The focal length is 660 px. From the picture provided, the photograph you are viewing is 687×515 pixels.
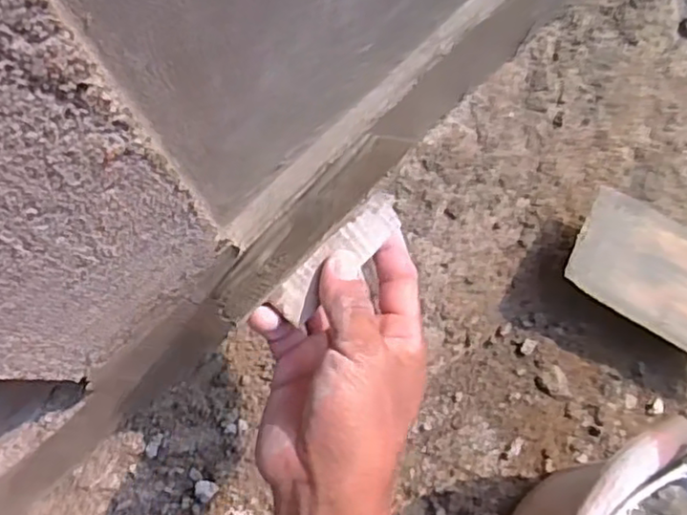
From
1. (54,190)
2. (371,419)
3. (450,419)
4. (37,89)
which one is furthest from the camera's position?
(450,419)

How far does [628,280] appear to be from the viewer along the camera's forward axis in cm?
47.3

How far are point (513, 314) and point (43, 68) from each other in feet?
1.446

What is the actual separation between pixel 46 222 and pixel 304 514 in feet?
0.579

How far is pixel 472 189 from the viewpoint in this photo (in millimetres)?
510

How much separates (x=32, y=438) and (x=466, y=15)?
1.033 feet

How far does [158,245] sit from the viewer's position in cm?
24.2

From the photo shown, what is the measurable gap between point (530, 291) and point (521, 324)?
2.6 centimetres

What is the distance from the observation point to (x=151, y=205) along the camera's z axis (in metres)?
0.209

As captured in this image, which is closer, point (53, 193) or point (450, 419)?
point (53, 193)

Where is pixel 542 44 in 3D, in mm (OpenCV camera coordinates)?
(155, -166, 517)

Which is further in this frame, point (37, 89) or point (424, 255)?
point (424, 255)

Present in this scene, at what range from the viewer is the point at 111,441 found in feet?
1.448

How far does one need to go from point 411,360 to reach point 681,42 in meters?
0.390

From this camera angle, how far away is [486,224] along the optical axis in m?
0.510

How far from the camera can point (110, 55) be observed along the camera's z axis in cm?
16.3

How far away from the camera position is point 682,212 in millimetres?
532

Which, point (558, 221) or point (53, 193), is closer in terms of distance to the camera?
point (53, 193)

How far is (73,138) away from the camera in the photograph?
0.147m

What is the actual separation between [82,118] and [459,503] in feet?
1.375

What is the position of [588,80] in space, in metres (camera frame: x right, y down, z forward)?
(0.192, -0.139, 0.521)

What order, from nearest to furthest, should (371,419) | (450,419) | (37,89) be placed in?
(37,89) → (371,419) → (450,419)

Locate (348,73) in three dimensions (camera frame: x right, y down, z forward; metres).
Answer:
(0.002, -0.086, 0.309)
